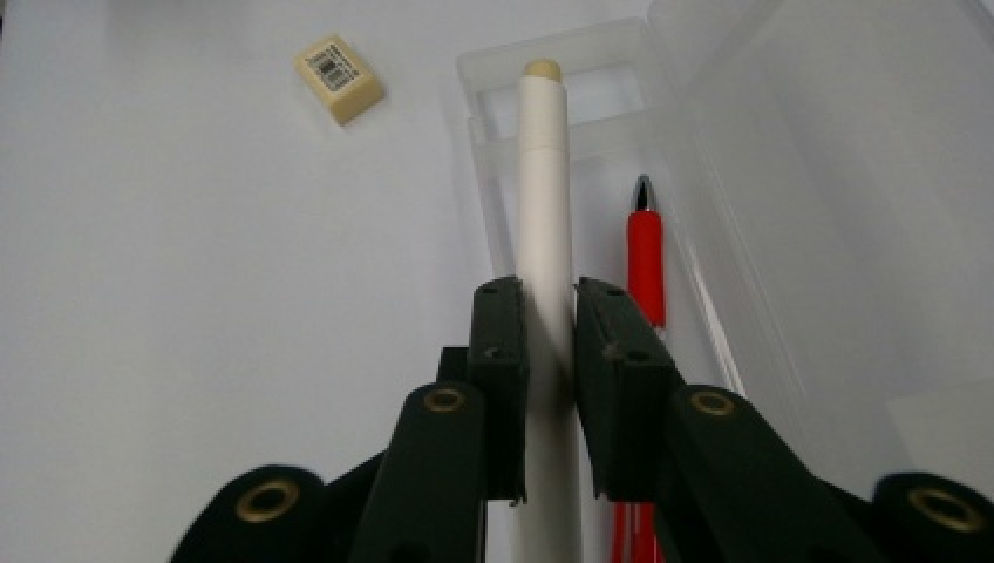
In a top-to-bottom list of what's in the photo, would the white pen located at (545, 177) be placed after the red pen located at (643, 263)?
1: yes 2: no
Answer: 2: no
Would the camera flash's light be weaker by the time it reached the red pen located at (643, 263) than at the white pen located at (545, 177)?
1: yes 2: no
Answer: 1: yes
